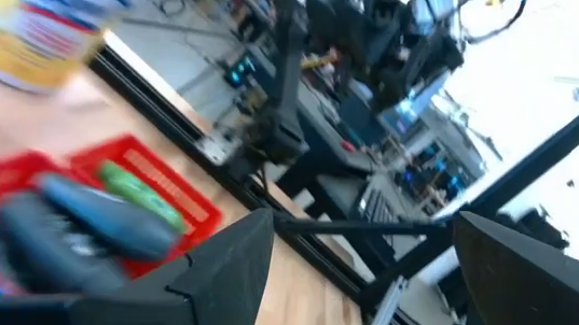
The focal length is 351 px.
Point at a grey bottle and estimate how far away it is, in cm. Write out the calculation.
Location: (112, 218)
Opposite edges: (94, 236), (115, 196)
Span in pixels = √((115 − 94)² + (236 − 196)²) = 45 px
Physical span ≈ 4.1 cm
Distance from the camera = focal length × physical span ÷ span in pixels = 351 × 4.1 ÷ 45 = 32.0 cm
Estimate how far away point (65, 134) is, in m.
0.42
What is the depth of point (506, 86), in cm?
371.2
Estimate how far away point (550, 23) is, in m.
3.35
